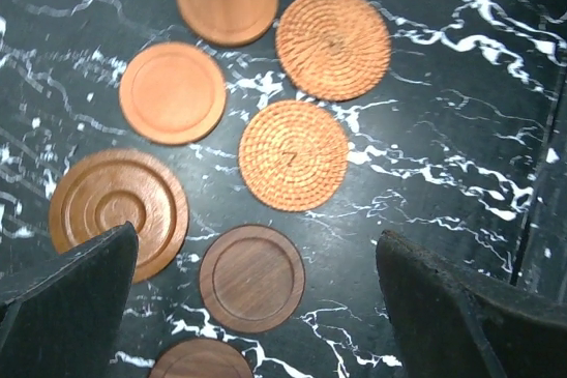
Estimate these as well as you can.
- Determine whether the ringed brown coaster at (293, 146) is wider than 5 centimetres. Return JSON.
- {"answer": true}
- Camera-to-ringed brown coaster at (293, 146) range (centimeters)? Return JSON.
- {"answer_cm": 35.5}
